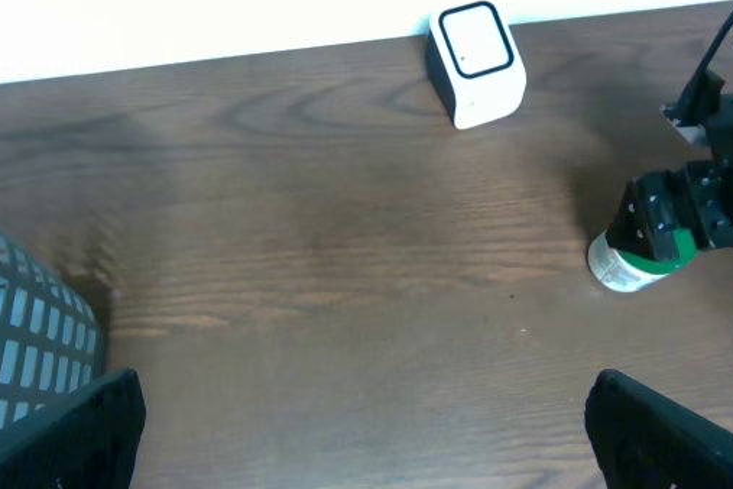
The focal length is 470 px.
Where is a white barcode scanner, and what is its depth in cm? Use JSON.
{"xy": [476, 68], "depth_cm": 52.3}
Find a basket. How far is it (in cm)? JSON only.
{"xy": [0, 342], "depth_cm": 28.8}
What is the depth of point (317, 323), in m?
0.476
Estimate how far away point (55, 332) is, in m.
0.351
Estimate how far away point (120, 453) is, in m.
0.092
